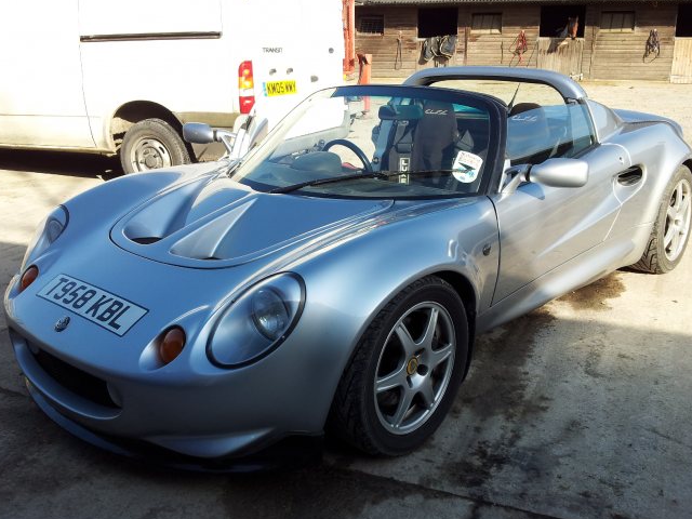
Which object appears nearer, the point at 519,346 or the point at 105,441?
the point at 105,441

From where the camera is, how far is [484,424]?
3.01 m

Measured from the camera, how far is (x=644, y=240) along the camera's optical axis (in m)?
4.40

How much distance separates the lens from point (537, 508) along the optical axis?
2475mm

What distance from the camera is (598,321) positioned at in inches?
161

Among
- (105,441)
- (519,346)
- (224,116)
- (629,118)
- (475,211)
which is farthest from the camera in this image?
(224,116)

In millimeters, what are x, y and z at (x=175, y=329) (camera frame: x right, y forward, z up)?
(-540, 2368, -221)

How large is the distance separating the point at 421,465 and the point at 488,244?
3.07 ft

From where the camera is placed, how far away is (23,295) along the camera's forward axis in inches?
111

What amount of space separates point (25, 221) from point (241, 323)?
4375 mm

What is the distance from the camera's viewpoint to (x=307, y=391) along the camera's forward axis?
93.3 inches

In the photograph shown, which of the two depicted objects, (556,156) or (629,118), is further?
(629,118)

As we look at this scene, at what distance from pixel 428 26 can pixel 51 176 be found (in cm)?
2499

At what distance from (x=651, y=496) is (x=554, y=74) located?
8.50 feet

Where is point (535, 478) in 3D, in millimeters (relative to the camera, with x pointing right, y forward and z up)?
(673, 2647, -777)

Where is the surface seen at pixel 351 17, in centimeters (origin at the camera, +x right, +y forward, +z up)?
(10, 1249, 403)

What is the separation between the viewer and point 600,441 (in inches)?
114

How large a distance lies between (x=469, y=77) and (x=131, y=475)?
2.86 m

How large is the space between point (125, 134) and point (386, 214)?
16.6 feet

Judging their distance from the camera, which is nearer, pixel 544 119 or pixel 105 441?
pixel 105 441

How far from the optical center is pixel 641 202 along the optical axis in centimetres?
424

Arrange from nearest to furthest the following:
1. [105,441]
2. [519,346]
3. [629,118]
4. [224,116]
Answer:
[105,441] < [519,346] < [629,118] < [224,116]

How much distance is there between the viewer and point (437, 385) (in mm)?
2933
